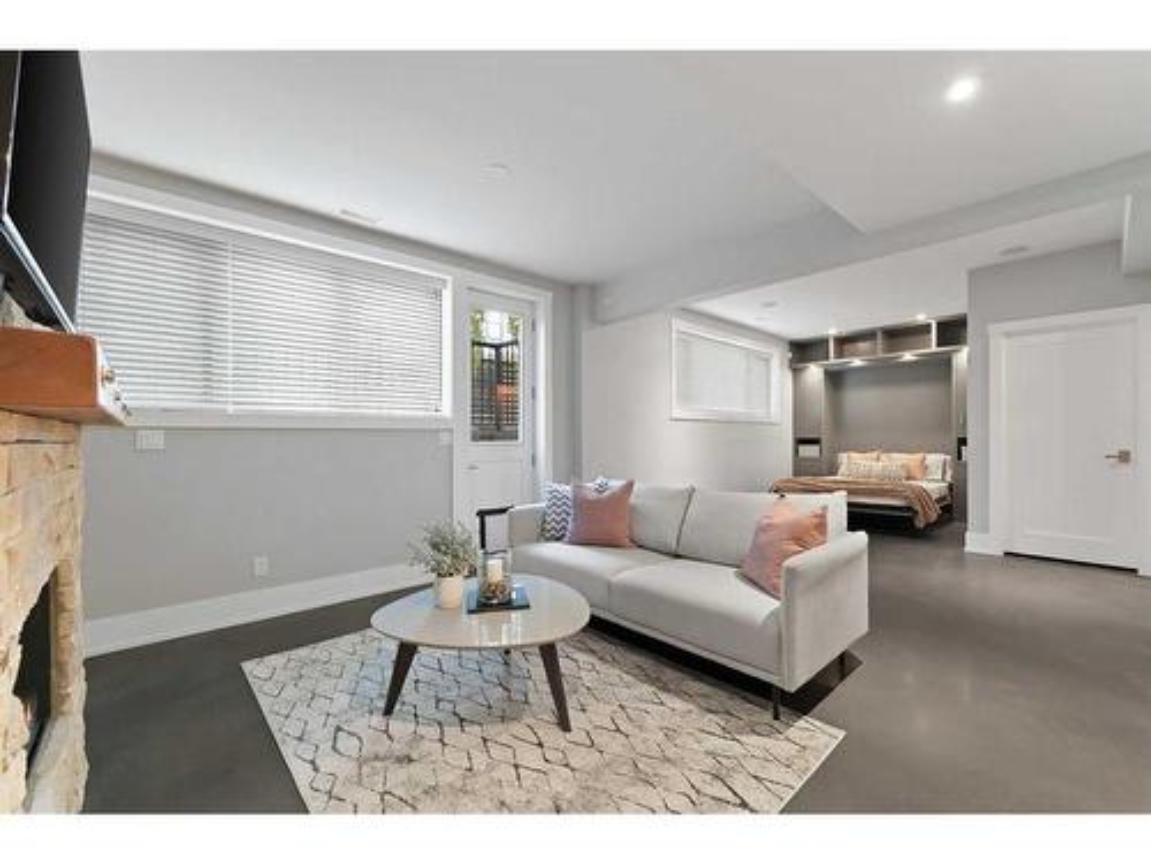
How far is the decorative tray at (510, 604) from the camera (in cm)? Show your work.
Endpoints: (467, 602), (529, 598)
Physical size: about 26.2 cm
Apparent size = sqrt((529 - 467)^2 + (602 - 598)^2) = 62 px
Focal length: about 510 px
Distance from the camera = focal length * physical size / apparent size = 510 * 26.2 / 62 = 215.5 cm
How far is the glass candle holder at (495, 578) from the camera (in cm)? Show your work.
Endpoints: (495, 551), (495, 605)
Physical size: about 23.6 cm
Apparent size = 605 - 551 = 54 px
Distance from the camera = focal length * physical size / apparent size = 510 * 23.6 / 54 = 222.9 cm
